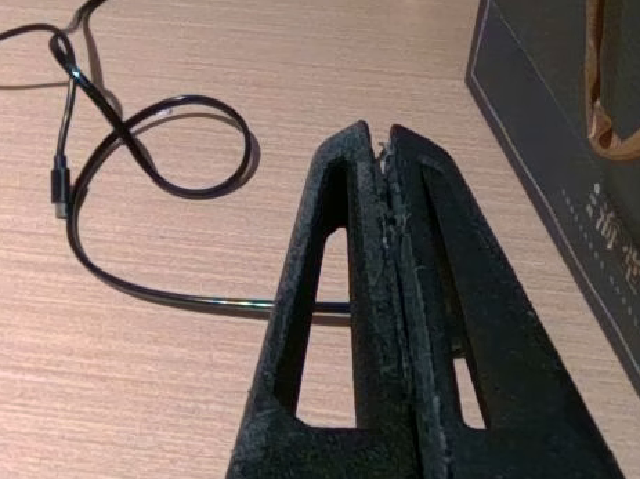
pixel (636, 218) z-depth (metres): 0.360
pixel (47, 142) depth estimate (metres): 0.459
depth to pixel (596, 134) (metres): 0.328
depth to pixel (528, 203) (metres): 0.451
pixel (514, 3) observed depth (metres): 0.443
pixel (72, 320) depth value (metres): 0.379
